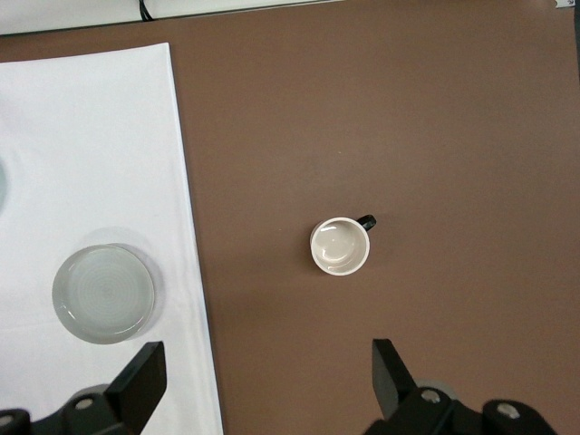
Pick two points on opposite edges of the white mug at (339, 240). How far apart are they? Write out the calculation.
Real span ≈ 10.2 cm
Edges: (339, 217), (339, 275)
Apparent span = 275 − 217 = 58 px
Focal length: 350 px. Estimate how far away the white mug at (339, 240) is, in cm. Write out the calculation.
Depth = focal length × real span / apparent span = 350 × 10.2 / 58 = 61.6 cm
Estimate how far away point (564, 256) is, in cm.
65.8
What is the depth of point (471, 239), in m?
0.655
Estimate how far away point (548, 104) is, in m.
0.643
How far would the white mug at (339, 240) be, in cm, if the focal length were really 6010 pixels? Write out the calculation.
Depth = focal length × real span / apparent span = 6010 × 10.2 / 58 = 1056.9 cm
